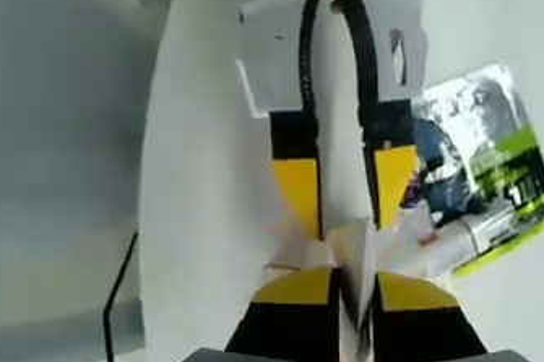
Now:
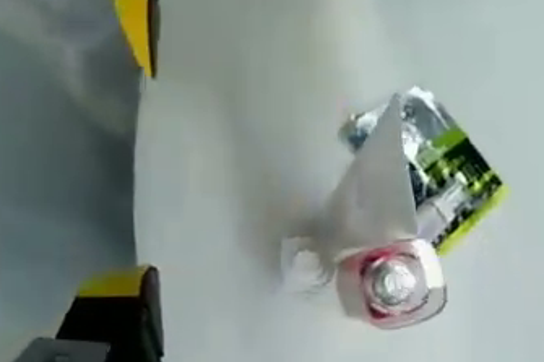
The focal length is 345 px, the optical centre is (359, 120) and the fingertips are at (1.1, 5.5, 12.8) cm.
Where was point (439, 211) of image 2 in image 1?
[473, 239]
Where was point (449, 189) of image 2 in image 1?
[494, 212]
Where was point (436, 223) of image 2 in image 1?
[466, 250]
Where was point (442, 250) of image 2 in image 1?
[463, 273]
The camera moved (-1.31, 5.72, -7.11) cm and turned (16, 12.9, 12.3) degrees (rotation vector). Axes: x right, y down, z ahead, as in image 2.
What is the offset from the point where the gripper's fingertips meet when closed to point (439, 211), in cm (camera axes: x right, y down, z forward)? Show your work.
Match in image 1: (473, 239)
Lens distortion: significant, but it mostly cancels in the depth
Without the rotation = (473, 239) rotated by (-16, -12.9, -12.3) degrees = (436, 327)
Shift in y = 327 - 211 = 116 px
Pixels from centre = 327 - 120 = 207 px
Depth = (focal length * move down - pixels from centre * move ahead) / shift = (345 * 5.72 - 207 * (-7.11)) / 116 = (1973.4 - (-1471.77)) / 116 = 3445.17 / 116 = 29.7 cm
Right of the camera: about 7.2 cm
Down from the camera: about 8.2 cm
From the fingertips = (right, down, depth) - fingertips = (7.2, 8.2, 29.7) - (1.1, 5.5, 12.8) = (6.1, 2.7, 16.9) cm
Between the fingers? no
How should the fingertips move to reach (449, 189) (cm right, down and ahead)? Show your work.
Match in image 1: (494, 212)
Lens distortion: significant, but it mostly cancels in the depth
Without the rotation = (494, 212) rotated by (-16, -12.9, -12.3) degrees = (447, 290)
Shift in y = 290 - 189 = 101 px
Pixels from centre = 290 - 120 = 170 px
Depth = (focal length * move down - pixels from centre * move ahead) / shift = (345 * 5.72 - 170 * (-7.11)) / 101 = (1973.4 - (-1208.7)) / 101 = 3182.1 / 101 = 31.5 cm
Right of the camera: about 8.5 cm
Down from the camera: about 6.5 cm
From the fingertips = (right, down, depth) - fingertips = (8.5, 6.5, 31.5) - (1.1, 5.5, 12.8) = (7.4, 1.0, 18.7) cm
Between the fingers? no
